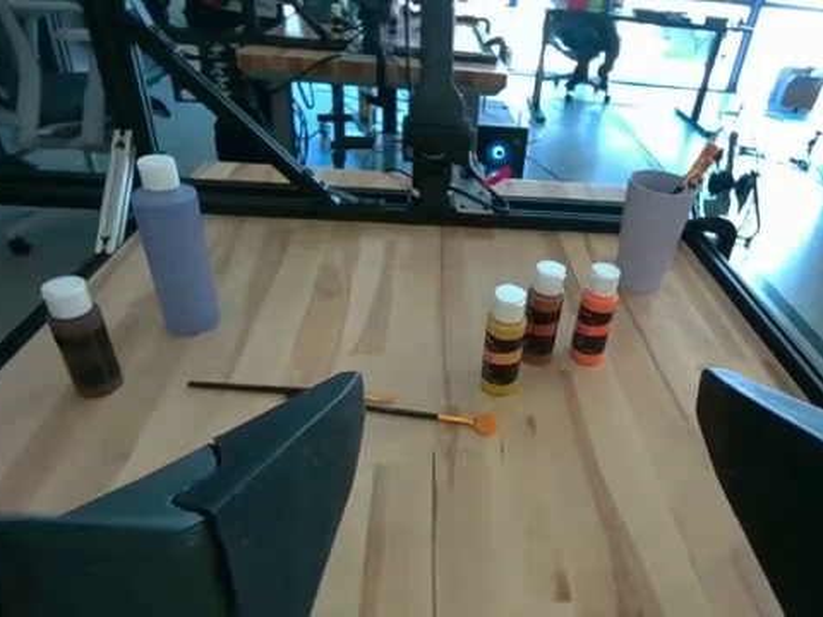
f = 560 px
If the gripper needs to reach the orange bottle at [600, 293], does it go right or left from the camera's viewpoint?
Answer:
right
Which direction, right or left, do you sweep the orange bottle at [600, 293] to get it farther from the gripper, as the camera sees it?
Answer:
right
